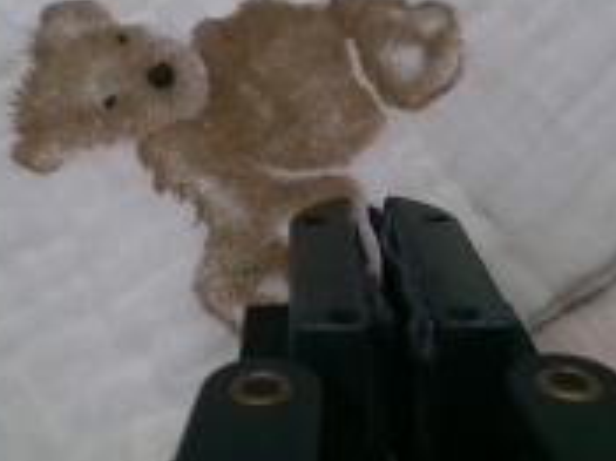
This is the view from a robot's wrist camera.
[request] What's the camera depth reading for the point at (36,272), in inches? No need to be exact.
[reply] 5 inches
[request] What's the depth to the point at (480,420), in inches? No need to be exact.
[reply] 3 inches
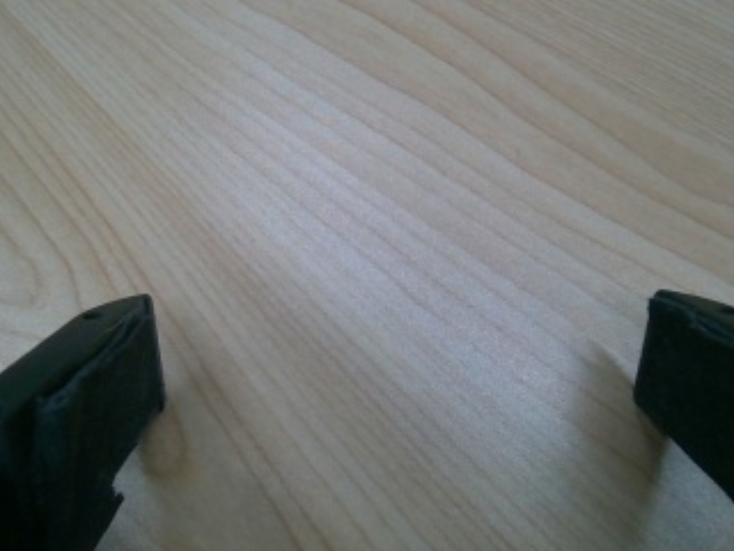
[request] What's the camera depth reading for the point at (627,159), in inches? No need to be exact.
[reply] 5 inches
[request] What's the depth to the point at (411,272), in inches? No need to be exact.
[reply] 4 inches
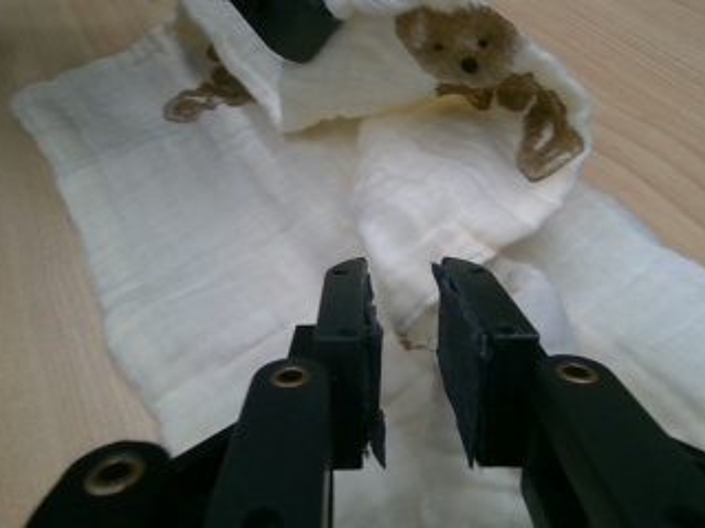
[request] What's the camera depth reading for the point at (84,36), in inches? No need to be exact.
[reply] 10 inches
[request] What's the depth to the point at (593,67), in inches? No need to be exact.
[reply] 8 inches
